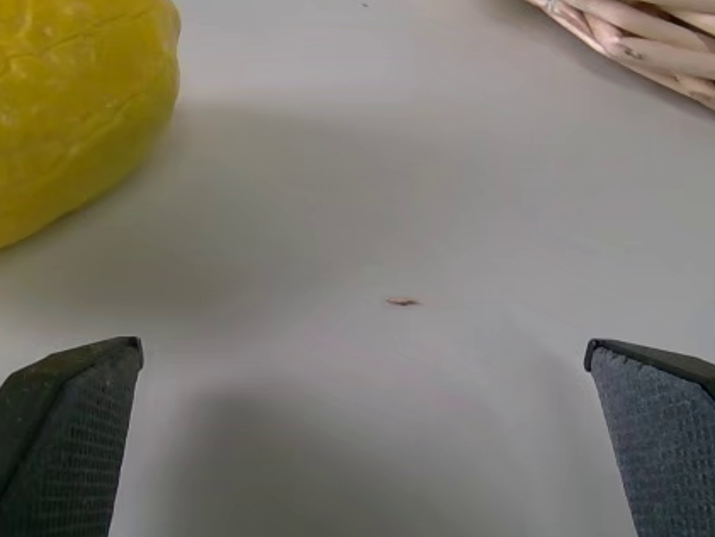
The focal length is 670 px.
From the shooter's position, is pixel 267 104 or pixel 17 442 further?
pixel 267 104

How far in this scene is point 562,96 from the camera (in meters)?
0.190

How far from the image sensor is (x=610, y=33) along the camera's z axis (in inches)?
7.39

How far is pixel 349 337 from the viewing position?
0.415 feet

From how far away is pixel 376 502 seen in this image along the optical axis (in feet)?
0.344

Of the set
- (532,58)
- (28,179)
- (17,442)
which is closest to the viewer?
(17,442)

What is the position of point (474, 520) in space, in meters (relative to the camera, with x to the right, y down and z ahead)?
(0.018, 0.040, 0.105)

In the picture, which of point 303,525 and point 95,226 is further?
point 95,226

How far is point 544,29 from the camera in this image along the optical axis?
210 mm

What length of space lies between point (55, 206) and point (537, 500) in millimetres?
101

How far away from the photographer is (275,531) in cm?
10.0

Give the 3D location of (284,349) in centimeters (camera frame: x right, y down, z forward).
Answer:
(-1.3, 1.5, 12.2)

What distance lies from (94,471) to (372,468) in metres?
0.047

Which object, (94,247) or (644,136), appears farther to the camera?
(644,136)

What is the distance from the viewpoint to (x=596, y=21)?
0.190 meters

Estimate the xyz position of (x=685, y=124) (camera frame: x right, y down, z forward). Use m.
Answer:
(0.087, -0.038, 0.188)

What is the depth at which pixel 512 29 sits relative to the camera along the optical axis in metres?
0.209

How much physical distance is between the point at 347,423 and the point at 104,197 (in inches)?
2.74

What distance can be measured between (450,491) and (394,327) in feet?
0.111

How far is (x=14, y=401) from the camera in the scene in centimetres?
6.8

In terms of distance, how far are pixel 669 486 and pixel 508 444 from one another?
0.114 ft

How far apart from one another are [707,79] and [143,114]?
143 mm

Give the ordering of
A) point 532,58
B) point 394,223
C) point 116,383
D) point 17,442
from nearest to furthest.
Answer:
point 17,442 → point 116,383 → point 394,223 → point 532,58
